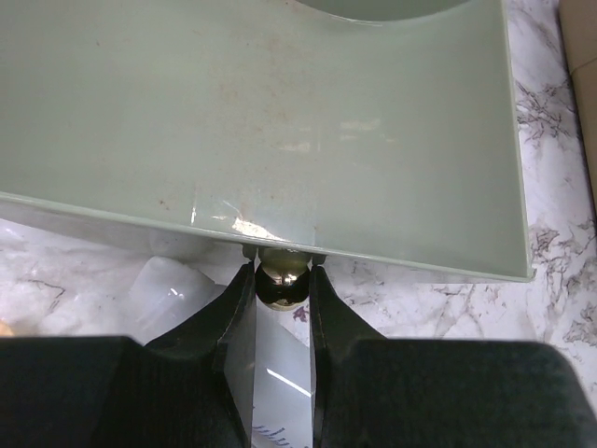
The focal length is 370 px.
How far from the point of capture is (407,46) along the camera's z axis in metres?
0.23

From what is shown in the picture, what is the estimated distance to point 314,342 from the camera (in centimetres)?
8.2

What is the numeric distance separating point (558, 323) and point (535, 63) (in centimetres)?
27.1

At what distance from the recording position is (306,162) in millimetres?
221

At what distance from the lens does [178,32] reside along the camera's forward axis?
0.662 feet

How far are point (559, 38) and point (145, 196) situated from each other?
49.7 centimetres

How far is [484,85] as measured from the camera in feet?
0.66

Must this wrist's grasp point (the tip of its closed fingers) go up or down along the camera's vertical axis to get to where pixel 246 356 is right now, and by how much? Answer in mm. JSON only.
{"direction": "down", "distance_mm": 17}

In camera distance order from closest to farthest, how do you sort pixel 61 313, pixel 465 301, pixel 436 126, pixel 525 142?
1. pixel 61 313
2. pixel 436 126
3. pixel 465 301
4. pixel 525 142

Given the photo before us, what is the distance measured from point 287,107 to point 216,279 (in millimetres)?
111

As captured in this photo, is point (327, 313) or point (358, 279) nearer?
point (327, 313)

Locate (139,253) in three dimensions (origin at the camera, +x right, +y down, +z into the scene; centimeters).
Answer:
(-7.8, 1.2, 17.5)

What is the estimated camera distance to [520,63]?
0.37m

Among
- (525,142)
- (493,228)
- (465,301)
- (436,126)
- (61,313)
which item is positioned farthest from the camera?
(525,142)

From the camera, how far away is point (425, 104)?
226 mm

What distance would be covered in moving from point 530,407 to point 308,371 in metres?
0.15

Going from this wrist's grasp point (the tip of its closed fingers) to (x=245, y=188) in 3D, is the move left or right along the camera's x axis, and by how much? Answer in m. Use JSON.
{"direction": "left", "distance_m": 0.024}

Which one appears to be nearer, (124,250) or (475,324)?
(124,250)

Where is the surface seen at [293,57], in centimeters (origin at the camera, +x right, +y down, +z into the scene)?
(-0.5, -10.6, 22.6)

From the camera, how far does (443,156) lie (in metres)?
0.22

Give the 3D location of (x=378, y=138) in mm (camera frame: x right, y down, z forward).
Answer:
(49, -58, 235)

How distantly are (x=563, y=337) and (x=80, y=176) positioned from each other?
15.68 inches

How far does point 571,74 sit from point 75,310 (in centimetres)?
52.5

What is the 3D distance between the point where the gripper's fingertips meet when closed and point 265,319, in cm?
3.5

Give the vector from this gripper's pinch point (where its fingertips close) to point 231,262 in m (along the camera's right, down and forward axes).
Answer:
(-0.030, -0.001, 0.044)

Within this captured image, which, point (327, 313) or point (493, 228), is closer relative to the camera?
point (327, 313)

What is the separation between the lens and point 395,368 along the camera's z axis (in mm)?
33
